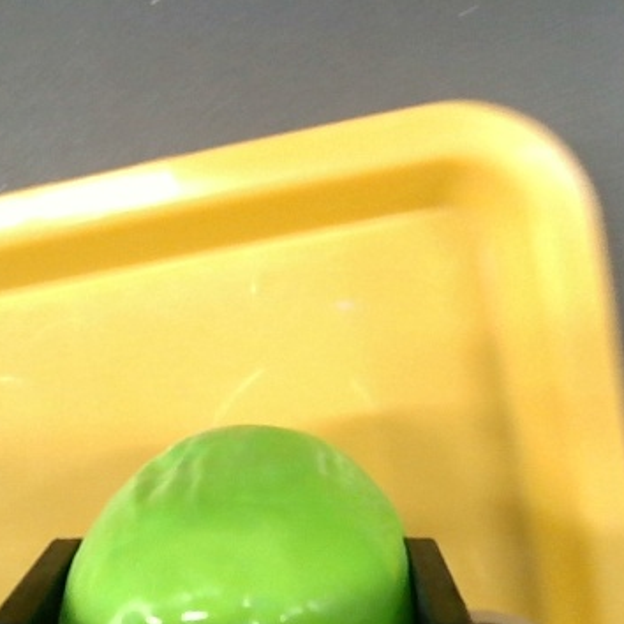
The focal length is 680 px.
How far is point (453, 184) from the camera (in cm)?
18.9
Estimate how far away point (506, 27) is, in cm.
19.9
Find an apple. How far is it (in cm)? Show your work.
Pixel: (233, 596)
Edges: (66, 590), (409, 590)
Size in the image = 409 - 66 = 343 px
Actual size ≈ 6.5 cm
Depth = focal length × actual size / size in the image = 680 × 6.5 / 343 = 12.9 cm
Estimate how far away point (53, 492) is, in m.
0.23
